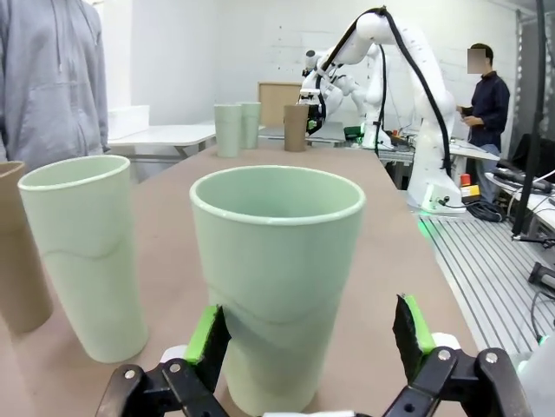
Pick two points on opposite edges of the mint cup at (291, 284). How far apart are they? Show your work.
True size ~ 7.1 cm
Endpoints: (211, 298), (348, 275)
Size in the image = sqrt((348 - 211)**2 + (298 - 275)**2) = 139 px
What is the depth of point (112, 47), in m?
1.693
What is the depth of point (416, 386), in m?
0.074
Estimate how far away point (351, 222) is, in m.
0.135
